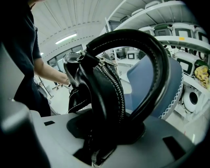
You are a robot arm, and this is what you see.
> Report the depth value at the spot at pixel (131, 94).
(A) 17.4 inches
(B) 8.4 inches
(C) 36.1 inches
A
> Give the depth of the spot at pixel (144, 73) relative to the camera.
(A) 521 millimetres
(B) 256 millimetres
B
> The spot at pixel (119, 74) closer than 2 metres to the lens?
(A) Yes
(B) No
A
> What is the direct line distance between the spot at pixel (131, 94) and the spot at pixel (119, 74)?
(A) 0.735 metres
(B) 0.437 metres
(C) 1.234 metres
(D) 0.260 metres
C
